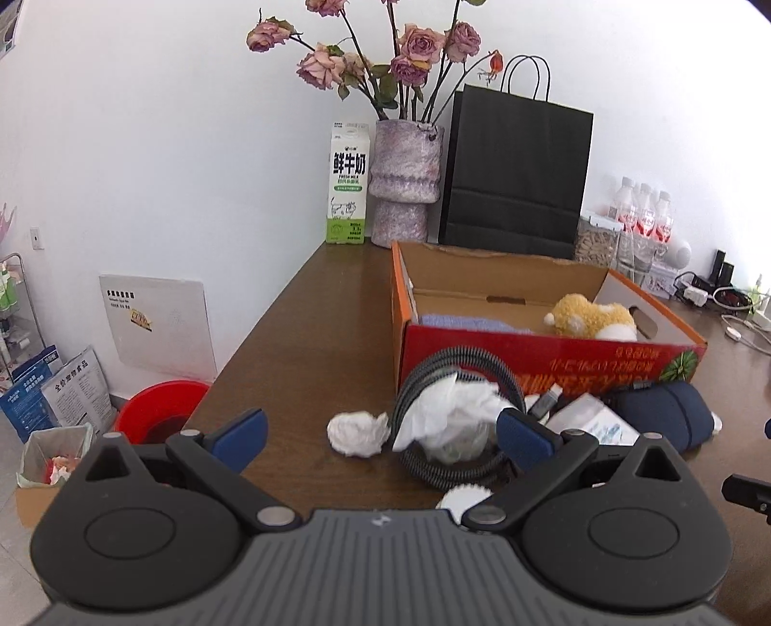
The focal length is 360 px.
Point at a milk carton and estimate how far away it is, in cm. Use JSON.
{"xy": [349, 159], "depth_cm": 60.6}
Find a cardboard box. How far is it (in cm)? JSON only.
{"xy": [515, 290], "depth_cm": 47.6}
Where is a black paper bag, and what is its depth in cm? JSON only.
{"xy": [518, 157], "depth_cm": 56.7}
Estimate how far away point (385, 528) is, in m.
0.056
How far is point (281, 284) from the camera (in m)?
0.840
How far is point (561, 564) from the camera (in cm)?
4.2
